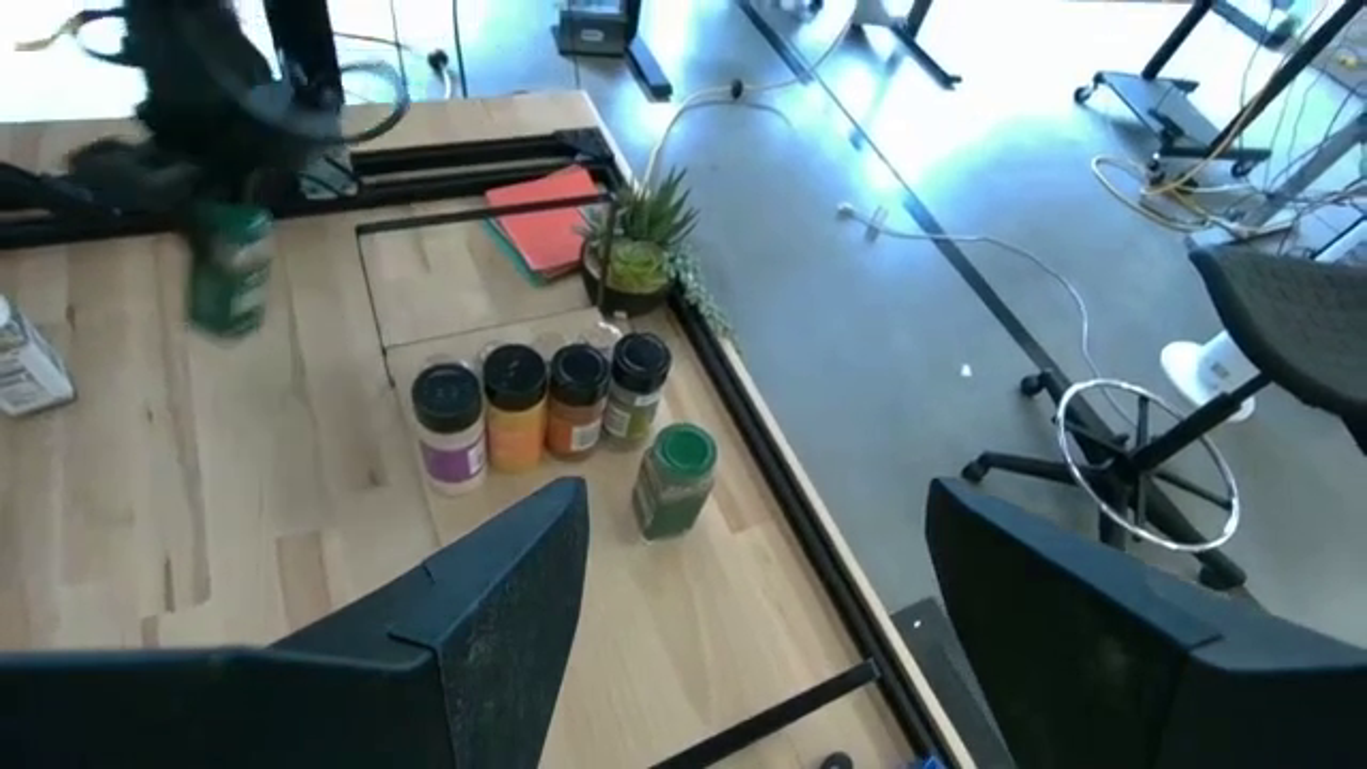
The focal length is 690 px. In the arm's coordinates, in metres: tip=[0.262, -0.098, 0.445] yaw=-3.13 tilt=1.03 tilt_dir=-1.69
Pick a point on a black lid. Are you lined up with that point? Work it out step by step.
Black lid: at (449, 404)
Going straight down, the gripper lands: below the picture
Error right in the picture ≈ -0.111 m
Error up in the picture ≈ 0.218 m
Picture right, in the arm's axes = (cos(yaw), sin(yaw)) = (cos(-3.13), sin(-3.13)) = (-1.000, -0.012)
Picture up, in the arm's axes = (-sin(yaw), cos(yaw)) = (0.012, -1.000)
Move = error right * picture right + error up * picture up = -0.111 * (-1.000, -0.012) + 0.218 * (0.012, -1.000) = (0.114, -0.217) m
Goal = tip + move = (0.262, -0.098) + (0.114, -0.217) = (0.376, -0.315) m
Length of the move = sqrt(0.114^2 + (-0.217)^2) = 0.245 m
Lined up (within 0.02 m)? 0.245 >= 0.02, so no
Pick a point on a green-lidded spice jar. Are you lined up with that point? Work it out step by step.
Green-lidded spice jar: at (671, 490)
Going straight down, the gripper lands: below the picture
Error right in the picture ≈ 0.043 m
Error up in the picture ≈ 0.188 m
Picture right, in the arm's axes = (cos(yaw), sin(yaw)) = (cos(-3.13), sin(-3.13)) = (-1.000, -0.012)
Picture up, in the arm's axes = (-sin(yaw), cos(yaw)) = (0.012, -1.000)
Move = error right * picture right + error up * picture up = 0.043 * (-1.000, -0.012) + 0.188 * (0.012, -1.000) = (-0.041, -0.189) m
Goal = tip + move = (0.262, -0.098) + (-0.041, -0.189) = (0.221, -0.287) m
Length of the move = sqrt((-0.041)^2 + (-0.189)^2) = 0.193 m
Lined up (within 0.02 m)? 0.193 >= 0.02, so no
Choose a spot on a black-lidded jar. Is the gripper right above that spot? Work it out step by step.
Black-lidded jar: at (643, 359)
Going straight down, the gripper lands: below the picture
Error right in the picture ≈ 0.015 m
Error up in the picture ≈ 0.281 m
Picture right, in the arm's axes = (cos(yaw), sin(yaw)) = (cos(-3.13), sin(-3.13)) = (-1.000, -0.012)
Picture up, in the arm's axes = (-sin(yaw), cos(yaw)) = (0.012, -1.000)
Move = error right * picture right + error up * picture up = 0.015 * (-1.000, -0.012) + 0.281 * (0.012, -1.000) = (-0.012, -0.281) m
Goal = tip + move = (0.262, -0.098) + (-0.012, -0.281) = (0.250, -0.379) m
Length of the move = sqrt((-0.012)^2 + (-0.281)^2) = 0.281 m
Lined up (within 0.02 m)? 0.281 >= 0.02, so no
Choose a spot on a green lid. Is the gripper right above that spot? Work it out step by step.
Green lid: at (686, 447)
Going straight down, the gripper lands: below the picture
Error right in the picture ≈ 0.049 m
Error up in the picture ≈ 0.209 m
Picture right, in the arm's axes = (cos(yaw), sin(yaw)) = (cos(-3.13), sin(-3.13)) = (-1.000, -0.012)
Picture up, in the arm's axes = (-sin(yaw), cos(yaw)) = (0.012, -1.000)
Move = error right * picture right + error up * picture up = 0.049 * (-1.000, -0.012) + 0.209 * (0.012, -1.000) = (-0.046, -0.210) m
Goal = tip + move = (0.262, -0.098) + (-0.046, -0.210) = (0.216, -0.308) m
Length of the move = sqrt((-0.046)^2 + (-0.210)^2) = 0.215 m
Lined up (within 0.02 m)? 0.215 >= 0.02, so no
